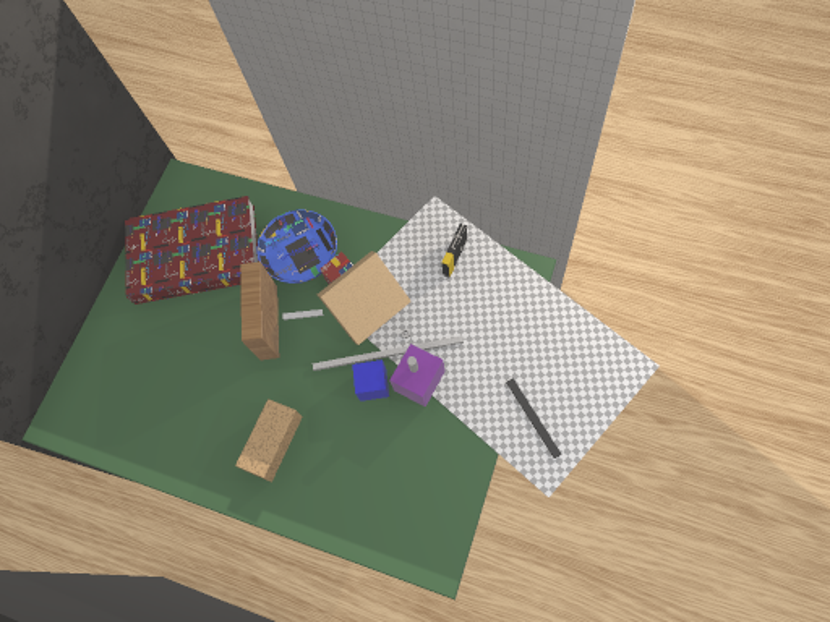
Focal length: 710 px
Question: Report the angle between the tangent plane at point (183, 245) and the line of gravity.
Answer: 90°

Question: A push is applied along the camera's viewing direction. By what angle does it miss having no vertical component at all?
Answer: 68°

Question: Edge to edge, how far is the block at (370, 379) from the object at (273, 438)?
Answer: 3.6 inches

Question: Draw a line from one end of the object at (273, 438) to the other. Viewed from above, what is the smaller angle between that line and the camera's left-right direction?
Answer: 67°

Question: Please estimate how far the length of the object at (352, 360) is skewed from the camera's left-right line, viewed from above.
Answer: 9°

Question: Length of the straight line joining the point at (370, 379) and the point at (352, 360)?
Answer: 2.6 inches

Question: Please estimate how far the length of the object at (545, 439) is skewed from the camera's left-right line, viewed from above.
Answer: 61°

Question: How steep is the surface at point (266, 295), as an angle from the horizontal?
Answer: 88°

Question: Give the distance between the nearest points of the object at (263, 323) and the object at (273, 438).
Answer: 3.0 inches

